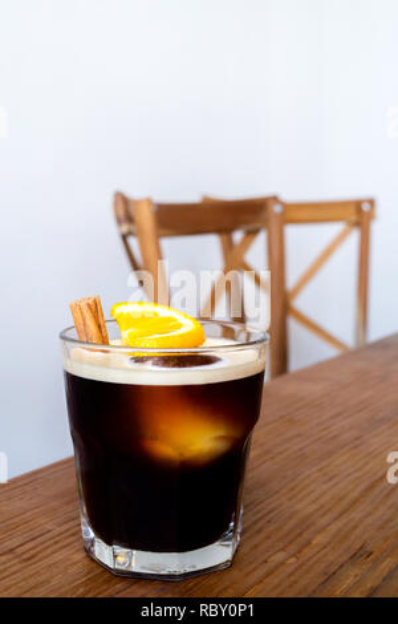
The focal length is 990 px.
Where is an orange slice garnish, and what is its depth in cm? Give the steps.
Location: (157, 325)
Edge pixels: (110, 313), (204, 337)
Apparent size = √((204 − 110)² + (337 − 313)²) = 97 px
True size ≈ 4.3 cm
Depth = focal length × true size ÷ apparent size = 990 × 4.3 ÷ 97 = 43.9 cm
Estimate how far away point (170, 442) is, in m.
0.41
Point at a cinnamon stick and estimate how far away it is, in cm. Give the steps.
Location: (89, 320)
Edge pixels: (81, 299), (97, 343)
Apparent size = √((97 − 81)² + (343 − 299)²) = 47 px
True size ≈ 2.0 cm
Depth = focal length × true size ÷ apparent size = 990 × 2.0 ÷ 47 = 42.1 cm
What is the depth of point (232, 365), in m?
0.41
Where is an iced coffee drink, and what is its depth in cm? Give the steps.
Location: (162, 446)
Edge pixels: (151, 576), (197, 321)
Apparent size = √((197 − 151)² + (576 − 321)²) = 259 px
True size ≈ 10.9 cm
Depth = focal length × true size ÷ apparent size = 990 × 10.9 ÷ 259 = 41.7 cm
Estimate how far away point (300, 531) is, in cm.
44.0
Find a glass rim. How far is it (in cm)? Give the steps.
Location: (175, 349)
Edge pixels: (64, 341), (268, 339)
Apparent size = √((268 − 64)² + (341 − 339)²) = 204 px
True size ≈ 8.8 cm
Depth = focal length × true size ÷ apparent size = 990 × 8.8 ÷ 204 = 42.7 cm
